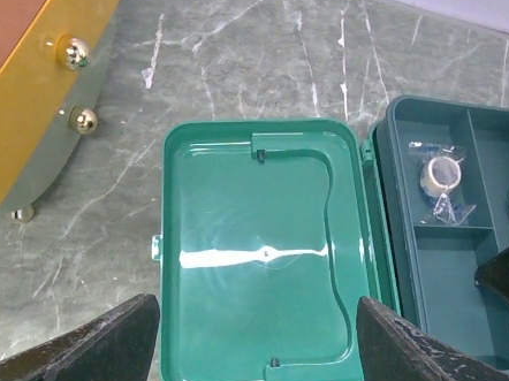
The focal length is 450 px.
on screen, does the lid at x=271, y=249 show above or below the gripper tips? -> Above.
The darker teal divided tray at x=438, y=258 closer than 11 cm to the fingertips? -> No.
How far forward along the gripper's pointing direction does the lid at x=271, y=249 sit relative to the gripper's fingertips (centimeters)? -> 14.8 cm.
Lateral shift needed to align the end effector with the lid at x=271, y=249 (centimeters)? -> 0.5 cm to the left.
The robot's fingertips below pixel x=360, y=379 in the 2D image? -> No.
